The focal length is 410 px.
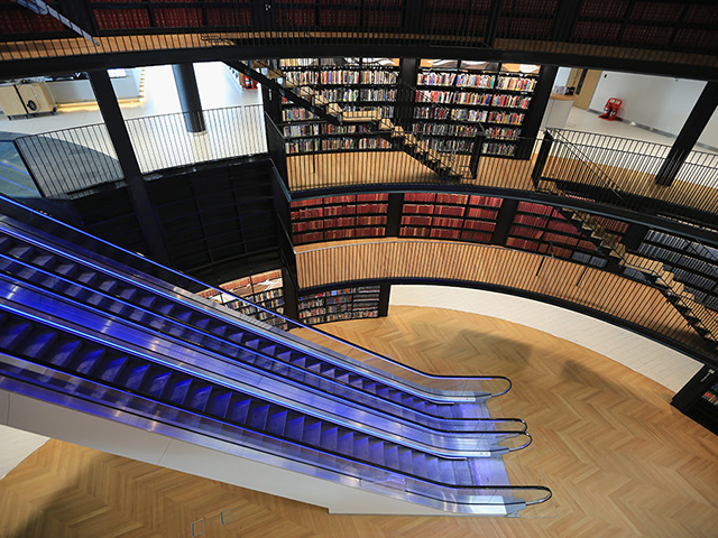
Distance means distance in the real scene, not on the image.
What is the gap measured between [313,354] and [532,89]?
683cm

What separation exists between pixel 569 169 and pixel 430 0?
13.8 ft

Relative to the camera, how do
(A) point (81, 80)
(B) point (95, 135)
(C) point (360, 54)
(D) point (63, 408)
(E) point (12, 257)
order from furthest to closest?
1. (A) point (81, 80)
2. (B) point (95, 135)
3. (C) point (360, 54)
4. (E) point (12, 257)
5. (D) point (63, 408)

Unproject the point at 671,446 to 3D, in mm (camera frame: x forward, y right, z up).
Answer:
(8140, 6215, -3539)

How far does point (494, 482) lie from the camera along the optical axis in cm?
725

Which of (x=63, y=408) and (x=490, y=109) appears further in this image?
(x=490, y=109)

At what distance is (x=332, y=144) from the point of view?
896 centimetres

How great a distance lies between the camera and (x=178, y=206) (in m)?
8.05

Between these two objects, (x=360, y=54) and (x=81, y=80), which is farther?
(x=81, y=80)

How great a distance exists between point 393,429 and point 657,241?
6.74m

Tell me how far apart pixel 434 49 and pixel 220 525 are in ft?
27.4

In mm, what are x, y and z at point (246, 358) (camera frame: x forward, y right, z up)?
(6339, -1765, -1393)

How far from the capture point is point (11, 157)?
625 cm

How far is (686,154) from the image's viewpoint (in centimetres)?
756

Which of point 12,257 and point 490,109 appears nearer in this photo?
point 12,257

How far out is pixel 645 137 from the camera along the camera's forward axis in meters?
9.68

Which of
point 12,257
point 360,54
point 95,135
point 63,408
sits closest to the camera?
point 63,408

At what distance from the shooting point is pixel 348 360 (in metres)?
7.77

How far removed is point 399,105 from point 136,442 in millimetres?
7433

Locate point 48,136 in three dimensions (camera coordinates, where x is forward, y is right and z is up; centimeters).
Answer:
(772, -593, 254)

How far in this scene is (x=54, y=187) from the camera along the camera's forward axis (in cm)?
661

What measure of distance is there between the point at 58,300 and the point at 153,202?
3057 mm

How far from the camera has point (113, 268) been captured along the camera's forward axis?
20.1 feet
